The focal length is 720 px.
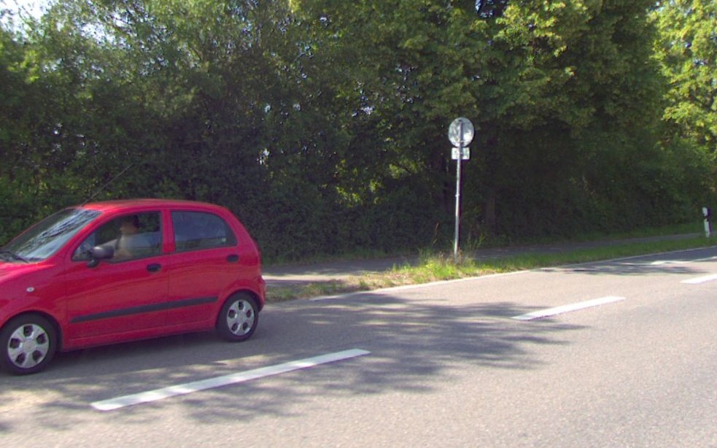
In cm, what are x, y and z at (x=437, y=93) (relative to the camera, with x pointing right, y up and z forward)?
(190, 315, 1845)

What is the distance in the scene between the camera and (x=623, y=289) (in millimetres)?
13238

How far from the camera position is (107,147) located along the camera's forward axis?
16124 millimetres

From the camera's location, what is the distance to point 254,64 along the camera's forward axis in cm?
1847

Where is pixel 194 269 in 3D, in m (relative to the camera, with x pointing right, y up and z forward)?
(-1.65, -0.44, 7.15)

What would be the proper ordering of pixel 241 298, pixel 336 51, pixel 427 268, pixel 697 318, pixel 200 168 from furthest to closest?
1. pixel 336 51
2. pixel 200 168
3. pixel 427 268
4. pixel 697 318
5. pixel 241 298

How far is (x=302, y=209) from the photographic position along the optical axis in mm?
17723

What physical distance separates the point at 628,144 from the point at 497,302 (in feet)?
74.0

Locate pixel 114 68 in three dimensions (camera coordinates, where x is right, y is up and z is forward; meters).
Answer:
(-4.96, 3.05, 14.14)

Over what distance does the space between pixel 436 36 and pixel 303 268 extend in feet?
25.1

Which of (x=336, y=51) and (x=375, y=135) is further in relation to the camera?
(x=375, y=135)

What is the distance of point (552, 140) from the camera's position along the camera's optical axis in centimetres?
2419

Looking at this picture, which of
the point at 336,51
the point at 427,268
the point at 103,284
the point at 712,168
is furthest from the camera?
the point at 712,168

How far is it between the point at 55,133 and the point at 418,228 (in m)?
10.8

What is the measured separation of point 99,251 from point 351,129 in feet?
42.6

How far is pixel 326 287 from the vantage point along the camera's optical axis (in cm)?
1163

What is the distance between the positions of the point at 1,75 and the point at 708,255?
59.2 ft

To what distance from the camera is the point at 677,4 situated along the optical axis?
43.6 m

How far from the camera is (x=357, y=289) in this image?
478 inches

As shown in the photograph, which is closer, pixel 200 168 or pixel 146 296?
pixel 146 296

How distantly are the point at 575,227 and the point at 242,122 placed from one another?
1624 centimetres

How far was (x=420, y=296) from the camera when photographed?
11.5m

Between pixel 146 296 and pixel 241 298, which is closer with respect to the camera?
pixel 146 296
